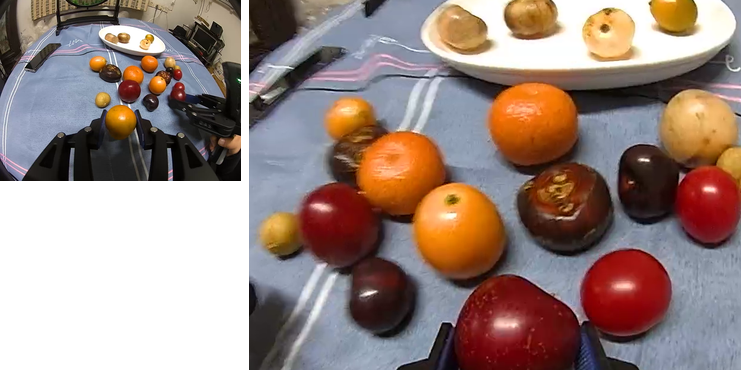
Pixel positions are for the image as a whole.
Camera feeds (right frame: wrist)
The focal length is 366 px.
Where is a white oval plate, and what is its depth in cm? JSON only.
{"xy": [703, 48], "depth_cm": 17.6}
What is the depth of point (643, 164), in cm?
14.5
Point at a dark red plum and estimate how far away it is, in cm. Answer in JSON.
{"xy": [516, 335], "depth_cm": 9.8}
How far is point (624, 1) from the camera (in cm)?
29.3
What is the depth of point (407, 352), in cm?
13.9
